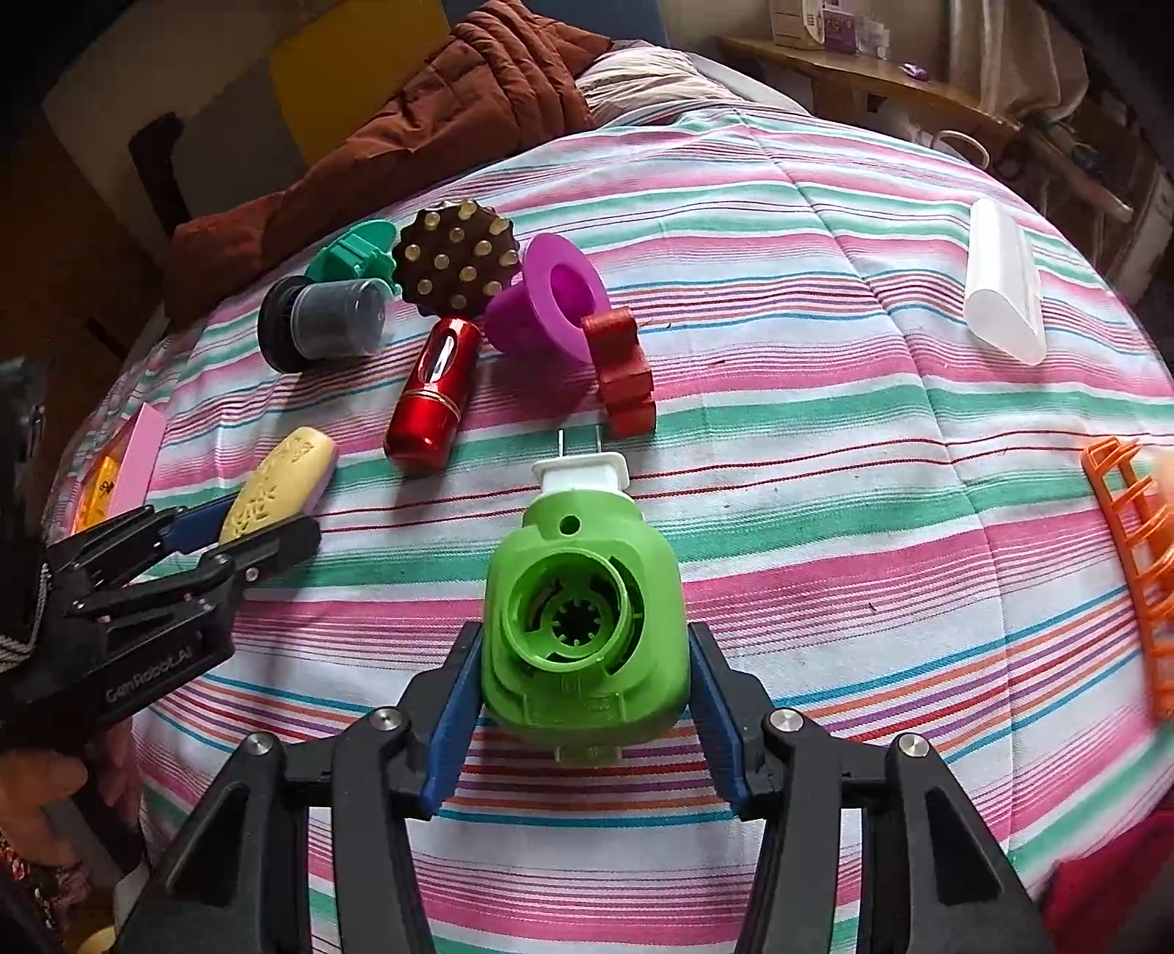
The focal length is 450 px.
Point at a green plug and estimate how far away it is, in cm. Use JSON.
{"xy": [585, 660], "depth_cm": 8.7}
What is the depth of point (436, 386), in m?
0.160
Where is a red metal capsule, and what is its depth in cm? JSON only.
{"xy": [425, 419], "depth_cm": 15.5}
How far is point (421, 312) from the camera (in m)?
0.196
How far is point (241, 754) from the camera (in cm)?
5.6
